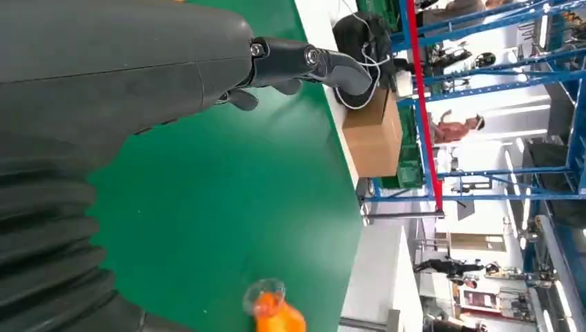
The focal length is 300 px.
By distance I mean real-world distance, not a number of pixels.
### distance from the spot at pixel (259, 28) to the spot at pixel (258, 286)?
0.435 m

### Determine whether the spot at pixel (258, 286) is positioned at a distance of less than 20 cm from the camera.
No

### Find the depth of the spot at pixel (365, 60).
0.755 m

